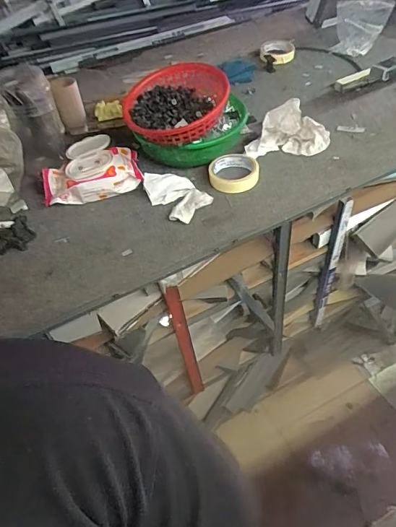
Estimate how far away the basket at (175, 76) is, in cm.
75.4
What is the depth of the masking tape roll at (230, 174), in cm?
80.0
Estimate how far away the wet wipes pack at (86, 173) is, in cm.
79.8
